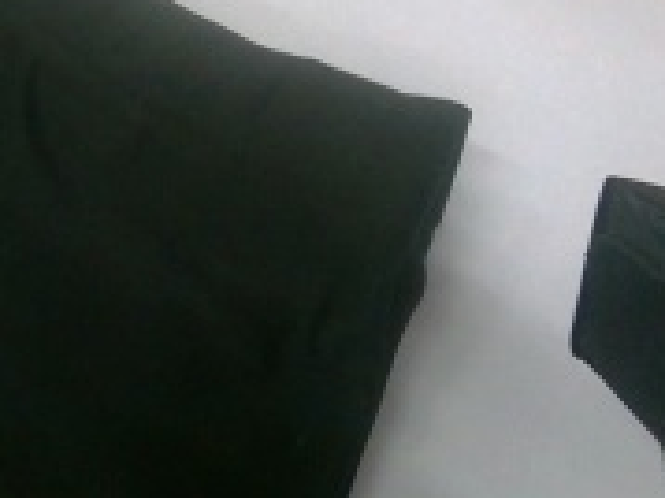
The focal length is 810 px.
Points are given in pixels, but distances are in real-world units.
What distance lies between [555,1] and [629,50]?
22 millimetres

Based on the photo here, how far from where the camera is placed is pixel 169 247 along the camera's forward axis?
0.159 meters

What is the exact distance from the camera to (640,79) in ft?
0.676

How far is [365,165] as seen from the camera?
167 mm

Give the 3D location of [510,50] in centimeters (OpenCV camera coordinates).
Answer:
(4.2, -4.9, 20.5)

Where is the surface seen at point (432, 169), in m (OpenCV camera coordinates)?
(0.019, -0.016, 0.169)

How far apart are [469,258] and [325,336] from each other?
1.48 inches

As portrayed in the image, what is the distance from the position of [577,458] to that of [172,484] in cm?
7.2

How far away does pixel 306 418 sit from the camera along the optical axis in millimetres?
149

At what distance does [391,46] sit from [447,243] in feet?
0.181

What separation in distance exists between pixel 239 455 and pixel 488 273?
0.063 metres

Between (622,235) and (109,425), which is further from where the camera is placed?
(109,425)

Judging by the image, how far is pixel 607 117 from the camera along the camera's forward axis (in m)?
0.199

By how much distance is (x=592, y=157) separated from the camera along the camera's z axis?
0.630 ft

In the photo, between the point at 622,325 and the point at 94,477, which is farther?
the point at 94,477

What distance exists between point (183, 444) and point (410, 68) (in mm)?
105

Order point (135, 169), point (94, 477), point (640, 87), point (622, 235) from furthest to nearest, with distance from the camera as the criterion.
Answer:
point (640, 87), point (135, 169), point (94, 477), point (622, 235)

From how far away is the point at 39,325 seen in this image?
0.486 feet

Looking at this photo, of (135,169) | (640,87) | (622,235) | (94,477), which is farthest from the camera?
(640,87)

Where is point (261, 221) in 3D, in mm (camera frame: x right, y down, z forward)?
(-14, -6, 163)

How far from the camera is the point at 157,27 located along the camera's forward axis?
6.85 inches

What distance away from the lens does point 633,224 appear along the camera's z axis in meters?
0.092

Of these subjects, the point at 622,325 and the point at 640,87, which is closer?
the point at 622,325
